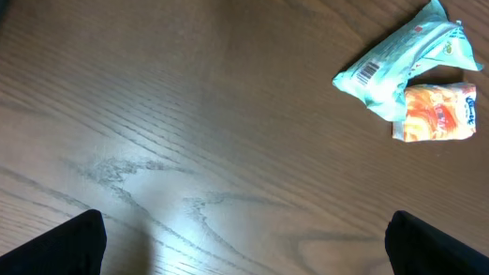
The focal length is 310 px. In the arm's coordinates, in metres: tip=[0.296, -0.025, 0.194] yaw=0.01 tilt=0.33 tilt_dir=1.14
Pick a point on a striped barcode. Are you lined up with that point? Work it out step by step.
Striped barcode: at (370, 68)
Where the gripper would land: (213, 122)
Error right in the image ≈ 0.143 m
Error up in the image ≈ 0.054 m
Image right, in the arm's axes = (cos(yaw), sin(yaw)) = (cos(0.01), sin(0.01)) = (1.000, 0.010)
Image up, in the arm's axes = (-sin(yaw), cos(yaw)) = (-0.010, 1.000)
Move = error right * image right + error up * image up = 0.143 * (1.000, 0.010) + 0.054 * (-0.010, 1.000) = (0.142, 0.055) m
Goal = tip + move = (0.296, -0.025) + (0.142, 0.055) = (0.438, 0.030) m
Distance to move = sqrt(0.142^2 + 0.055^2) = 0.152 m
Lined up (within 0.02 m)? 0.152 >= 0.02, so no
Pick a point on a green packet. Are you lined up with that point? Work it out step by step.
Green packet: at (428, 44)
Where the gripper would land: (213, 122)
Error right in the image ≈ 0.184 m
Error up in the image ≈ 0.074 m
Image right, in the arm's axes = (cos(yaw), sin(yaw)) = (cos(0.01), sin(0.01)) = (1.000, 0.010)
Image up, in the arm's axes = (-sin(yaw), cos(yaw)) = (-0.010, 1.000)
Move = error right * image right + error up * image up = 0.184 * (1.000, 0.010) + 0.074 * (-0.010, 1.000) = (0.183, 0.076) m
Goal = tip + move = (0.296, -0.025) + (0.183, 0.076) = (0.479, 0.051) m
Distance to move = sqrt(0.183^2 + 0.076^2) = 0.198 m
Lined up (within 0.02 m)? 0.198 >= 0.02, so no
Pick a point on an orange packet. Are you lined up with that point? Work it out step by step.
Orange packet: at (441, 104)
Where the gripper would land: (213, 122)
Error right in the image ≈ 0.217 m
Error up in the image ≈ 0.021 m
Image right, in the arm's axes = (cos(yaw), sin(yaw)) = (cos(0.01), sin(0.01)) = (1.000, 0.010)
Image up, in the arm's axes = (-sin(yaw), cos(yaw)) = (-0.010, 1.000)
Move = error right * image right + error up * image up = 0.217 * (1.000, 0.010) + 0.021 * (-0.010, 1.000) = (0.217, 0.023) m
Goal = tip + move = (0.296, -0.025) + (0.217, 0.023) = (0.513, -0.002) m
Distance to move = sqrt(0.217^2 + 0.023^2) = 0.218 m
Lined up (within 0.02 m)? 0.218 >= 0.02, so no
